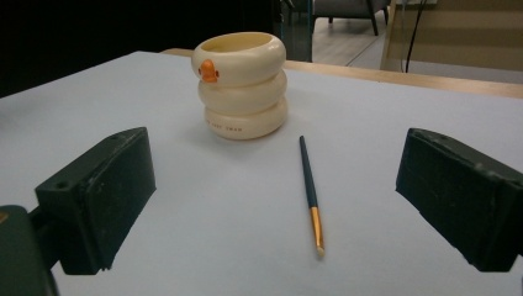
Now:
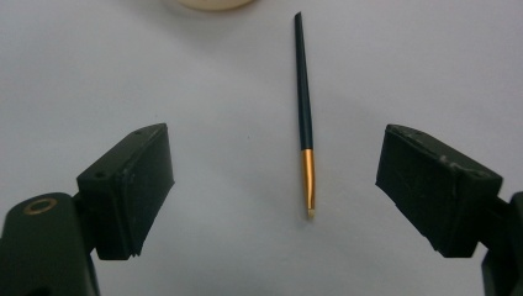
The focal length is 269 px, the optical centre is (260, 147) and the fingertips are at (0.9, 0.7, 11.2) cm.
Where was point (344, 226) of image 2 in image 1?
[354, 264]
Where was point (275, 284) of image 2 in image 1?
out of view
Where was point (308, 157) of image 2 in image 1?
[314, 212]
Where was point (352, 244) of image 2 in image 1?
[363, 279]
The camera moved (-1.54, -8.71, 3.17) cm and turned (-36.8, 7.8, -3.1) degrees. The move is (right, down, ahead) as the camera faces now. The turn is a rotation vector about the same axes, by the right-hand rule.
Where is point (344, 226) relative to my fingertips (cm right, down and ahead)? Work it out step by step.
Match in image 1: (354, 264)
Lens distortion: small
Corrected for the turn = (354, 264) rotated by (36.8, -7.8, 3.1) degrees = (308, 86)
Shift in y = 86 − 226 = -140 px
Pixels from centre = 86 − 147 = -61 px
Depth = (focal length × move down − pixels from centre × move ahead) ÷ shift = (269 × (-8.71) − (-61) × 3.17) ÷ (-140) = (-2342.99 − (-193.37)) ÷ (-140) = -2149.62 ÷ (-140) = 15.4 cm
Right of the camera = (x − centre x) × depth ÷ focal length = (344 − 260) × 15.4 ÷ 269 = 4.8 cm
Down from the camera = (y − centre y) × depth ÷ focal length = (226 − 147) × 15.4 ÷ 269 = 4.5 cm
From the fingertips = (right, down, depth) − fingertips = (4.8, 4.5, 15.4) − (0.9, 0.7, 11.2) = (3.9, 3.8, 4.2) cm
Would closing now pinch that exact spot? no
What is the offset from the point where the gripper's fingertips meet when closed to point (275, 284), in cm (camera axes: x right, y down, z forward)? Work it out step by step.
Match in image 1: out of view, so can't triangulate
Depth ≈ 14.4 cm
Right of the camera = (x − centre x) × depth ÷ focal length = (275 − 260) × 14.4 ÷ 269 = 0.8 cm
Down from the camera = (y − centre y) × depth ÷ focal length = (284 − 147) × 14.4 ÷ 269 = 7.3 cm
From the fingertips = (right, down, depth) − fingertips = (0.8, 7.3, 14.4) − (0.9, 0.7, 11.2) = (-0.1, 6.6, 3.2) cm
Would closing now pinch that exact spot? no
